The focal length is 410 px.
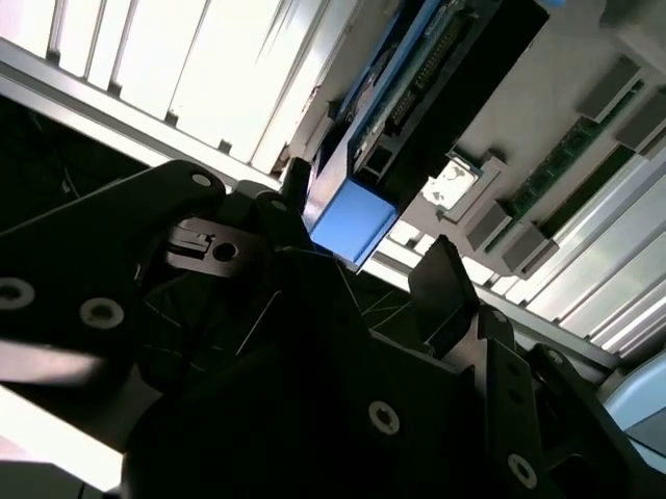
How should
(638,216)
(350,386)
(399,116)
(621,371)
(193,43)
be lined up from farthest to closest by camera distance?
1. (621,371)
2. (638,216)
3. (193,43)
4. (399,116)
5. (350,386)

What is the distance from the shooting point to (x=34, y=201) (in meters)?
1.201

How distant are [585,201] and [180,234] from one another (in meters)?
0.281

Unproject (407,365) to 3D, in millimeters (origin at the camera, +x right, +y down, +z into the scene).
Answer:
(16, 25, 88)

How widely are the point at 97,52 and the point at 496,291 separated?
0.344 metres

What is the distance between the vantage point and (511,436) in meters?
0.075

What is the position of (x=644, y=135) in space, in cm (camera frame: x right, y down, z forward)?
(19.4, -7.0, 25.3)

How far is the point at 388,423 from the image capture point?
6.5 cm

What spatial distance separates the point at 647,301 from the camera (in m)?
0.355

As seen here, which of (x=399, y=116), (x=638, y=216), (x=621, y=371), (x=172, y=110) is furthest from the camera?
(x=621, y=371)

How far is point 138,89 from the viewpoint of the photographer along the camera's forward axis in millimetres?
269

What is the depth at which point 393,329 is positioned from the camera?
1484 millimetres

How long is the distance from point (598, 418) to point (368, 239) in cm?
8.1

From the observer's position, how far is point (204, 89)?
0.884 ft

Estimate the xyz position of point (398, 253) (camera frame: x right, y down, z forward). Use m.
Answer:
(0.053, 0.005, 0.332)

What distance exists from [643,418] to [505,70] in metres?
0.412

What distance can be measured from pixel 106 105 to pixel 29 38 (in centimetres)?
5.5

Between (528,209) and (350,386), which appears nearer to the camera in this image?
(350,386)

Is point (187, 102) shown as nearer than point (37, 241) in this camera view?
No

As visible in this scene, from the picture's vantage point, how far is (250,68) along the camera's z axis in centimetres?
26.2

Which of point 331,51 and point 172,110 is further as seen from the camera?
point 172,110

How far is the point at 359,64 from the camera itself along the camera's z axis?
255mm

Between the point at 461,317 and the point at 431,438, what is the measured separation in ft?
0.182
